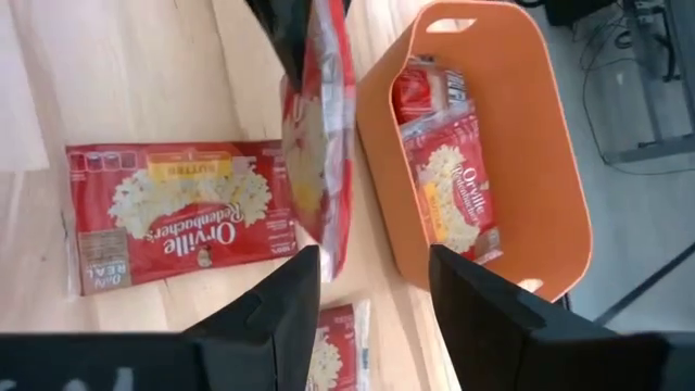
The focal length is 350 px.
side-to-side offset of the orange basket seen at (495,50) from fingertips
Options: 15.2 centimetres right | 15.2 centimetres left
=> 15.2 centimetres right
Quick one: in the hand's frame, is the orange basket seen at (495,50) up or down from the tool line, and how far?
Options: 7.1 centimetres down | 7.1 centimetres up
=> 7.1 centimetres up
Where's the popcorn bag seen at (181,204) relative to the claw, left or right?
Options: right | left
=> left
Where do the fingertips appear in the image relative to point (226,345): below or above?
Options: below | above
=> above
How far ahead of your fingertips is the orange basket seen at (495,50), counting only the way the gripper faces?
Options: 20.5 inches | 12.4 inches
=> 12.4 inches
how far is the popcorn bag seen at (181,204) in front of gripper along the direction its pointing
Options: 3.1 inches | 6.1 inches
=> 6.1 inches
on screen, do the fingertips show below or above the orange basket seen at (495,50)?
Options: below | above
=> below
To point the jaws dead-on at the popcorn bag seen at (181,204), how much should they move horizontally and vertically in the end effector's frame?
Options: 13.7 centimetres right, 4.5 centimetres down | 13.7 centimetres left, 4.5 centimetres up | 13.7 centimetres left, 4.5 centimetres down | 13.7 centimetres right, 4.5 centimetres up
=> 13.7 centimetres left, 4.5 centimetres down
